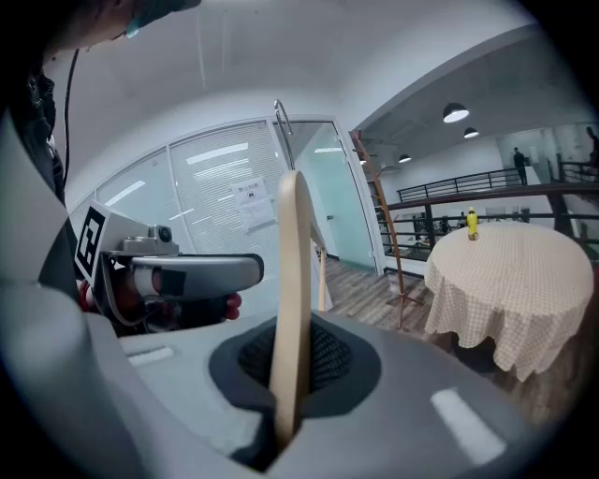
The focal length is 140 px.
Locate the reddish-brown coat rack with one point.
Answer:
(388,222)

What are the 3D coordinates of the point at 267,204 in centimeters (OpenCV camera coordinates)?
(-34.3, -34.8, 140.0)

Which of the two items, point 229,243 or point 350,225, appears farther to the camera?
point 350,225

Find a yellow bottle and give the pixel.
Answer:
(474, 224)

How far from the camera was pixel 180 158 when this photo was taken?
3.467 feet

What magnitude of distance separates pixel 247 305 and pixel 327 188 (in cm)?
221.3

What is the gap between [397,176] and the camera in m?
6.443

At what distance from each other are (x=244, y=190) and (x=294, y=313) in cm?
145.3

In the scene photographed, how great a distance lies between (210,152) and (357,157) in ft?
6.145

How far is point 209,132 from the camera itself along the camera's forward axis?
113.3 centimetres

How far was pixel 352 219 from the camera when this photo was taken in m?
2.168

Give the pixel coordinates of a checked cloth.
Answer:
(509, 280)

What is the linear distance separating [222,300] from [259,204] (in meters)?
1.352

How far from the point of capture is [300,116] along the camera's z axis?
1.485 meters

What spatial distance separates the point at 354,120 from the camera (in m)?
1.581

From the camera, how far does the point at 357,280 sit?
7.004 feet

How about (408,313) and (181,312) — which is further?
(408,313)

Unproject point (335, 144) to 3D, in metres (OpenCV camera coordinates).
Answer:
(0.515, -1.396, 1.844)

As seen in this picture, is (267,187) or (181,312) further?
(267,187)

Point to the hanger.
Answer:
(293, 280)

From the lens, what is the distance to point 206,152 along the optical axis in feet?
3.775
